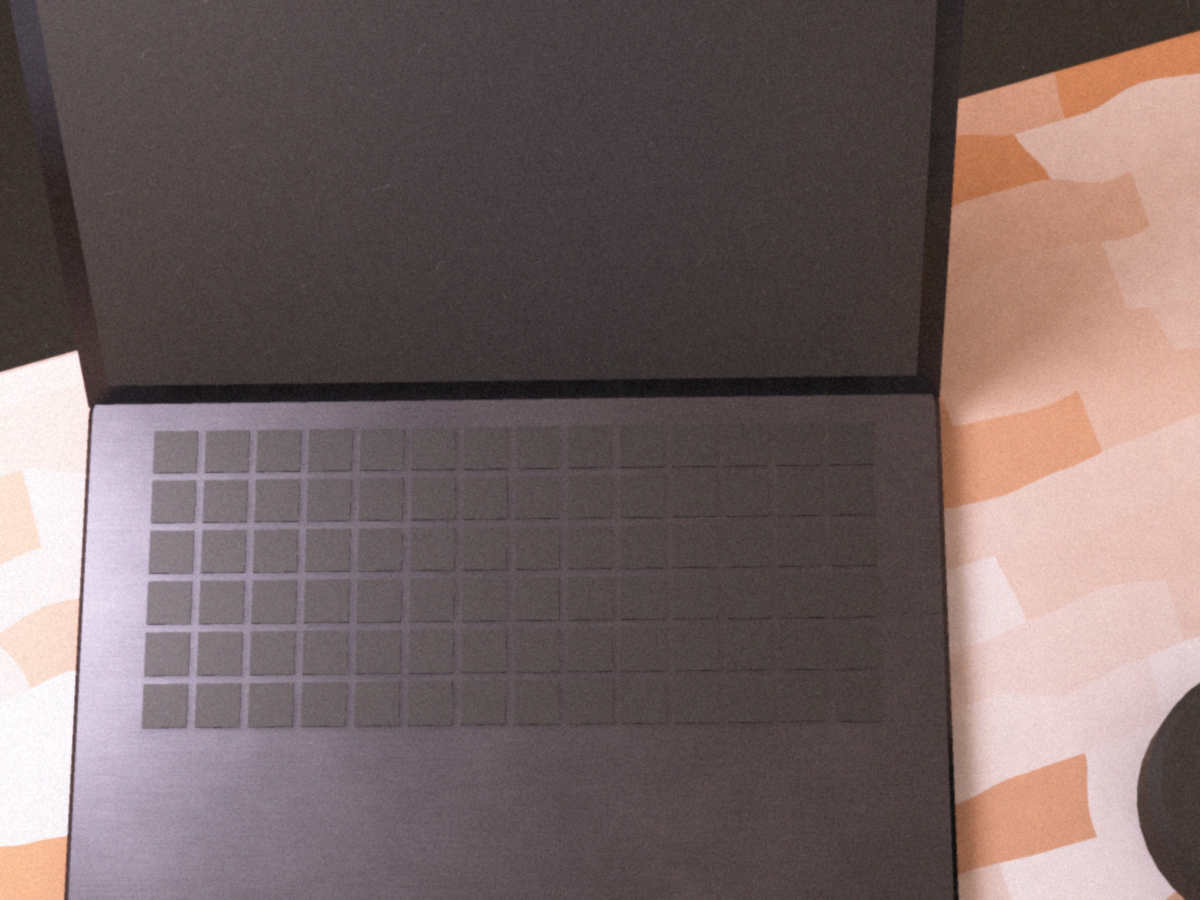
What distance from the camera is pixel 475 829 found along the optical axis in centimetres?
104.7

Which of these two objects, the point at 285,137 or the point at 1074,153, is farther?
the point at 1074,153

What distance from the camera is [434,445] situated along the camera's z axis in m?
1.088

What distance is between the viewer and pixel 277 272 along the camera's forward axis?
105.4 centimetres

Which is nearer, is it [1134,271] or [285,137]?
[285,137]

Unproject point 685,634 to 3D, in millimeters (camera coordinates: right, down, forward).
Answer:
(31, 66, 1064)

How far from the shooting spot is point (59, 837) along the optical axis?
1.063m

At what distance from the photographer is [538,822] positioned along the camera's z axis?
41.21 inches

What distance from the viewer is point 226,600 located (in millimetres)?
1073

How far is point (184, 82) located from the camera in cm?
99.9

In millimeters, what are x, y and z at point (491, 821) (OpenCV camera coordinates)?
(-38, 131, 1047)

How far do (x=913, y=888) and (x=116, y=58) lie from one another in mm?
394

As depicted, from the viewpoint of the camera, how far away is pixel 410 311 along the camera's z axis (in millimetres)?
1065

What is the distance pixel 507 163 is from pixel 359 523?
0.150 meters

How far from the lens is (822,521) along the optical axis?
1.076 m

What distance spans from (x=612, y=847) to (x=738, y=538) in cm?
12.1

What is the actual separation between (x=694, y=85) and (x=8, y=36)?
1183 millimetres

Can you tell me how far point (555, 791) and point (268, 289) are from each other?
205 mm

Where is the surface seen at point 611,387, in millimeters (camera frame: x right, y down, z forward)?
(4, -23, 1089)

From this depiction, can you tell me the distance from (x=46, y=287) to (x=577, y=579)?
1.033 metres

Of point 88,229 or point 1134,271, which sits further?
point 1134,271
